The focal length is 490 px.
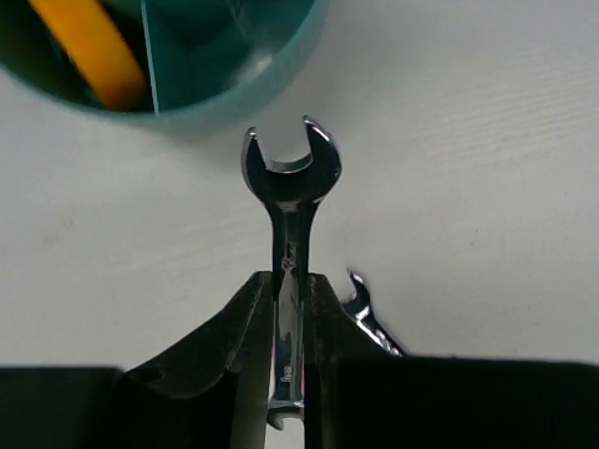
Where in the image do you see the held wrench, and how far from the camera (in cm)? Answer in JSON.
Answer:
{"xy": [288, 223], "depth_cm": 13.6}

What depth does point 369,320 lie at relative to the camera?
27.5 cm

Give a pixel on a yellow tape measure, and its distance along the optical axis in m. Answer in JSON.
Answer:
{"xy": [87, 41], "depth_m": 0.183}

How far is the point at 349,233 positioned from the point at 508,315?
0.104 m

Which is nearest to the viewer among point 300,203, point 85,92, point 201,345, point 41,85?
point 201,345

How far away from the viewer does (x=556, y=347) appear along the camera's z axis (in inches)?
10.92

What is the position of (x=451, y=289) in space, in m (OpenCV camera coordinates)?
(0.086, 0.037, 0.275)

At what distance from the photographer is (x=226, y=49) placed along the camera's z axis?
0.258 m

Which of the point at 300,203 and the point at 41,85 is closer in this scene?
the point at 300,203

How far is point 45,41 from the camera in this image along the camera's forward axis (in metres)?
0.210

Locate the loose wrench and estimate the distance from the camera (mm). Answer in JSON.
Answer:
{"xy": [363, 302], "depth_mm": 275}

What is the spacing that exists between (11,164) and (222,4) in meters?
0.155

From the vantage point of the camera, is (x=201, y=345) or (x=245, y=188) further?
(x=245, y=188)

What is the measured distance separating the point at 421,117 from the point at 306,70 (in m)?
0.068

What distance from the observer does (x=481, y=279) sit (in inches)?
10.81

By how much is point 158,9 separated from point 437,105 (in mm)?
154

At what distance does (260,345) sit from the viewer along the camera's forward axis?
11.1 centimetres

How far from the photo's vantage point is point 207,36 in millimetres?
240

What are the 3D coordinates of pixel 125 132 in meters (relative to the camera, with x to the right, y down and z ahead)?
(-0.096, -0.051, 0.270)

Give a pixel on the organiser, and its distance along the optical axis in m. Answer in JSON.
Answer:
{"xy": [274, 72], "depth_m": 0.187}

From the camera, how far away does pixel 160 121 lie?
176 millimetres
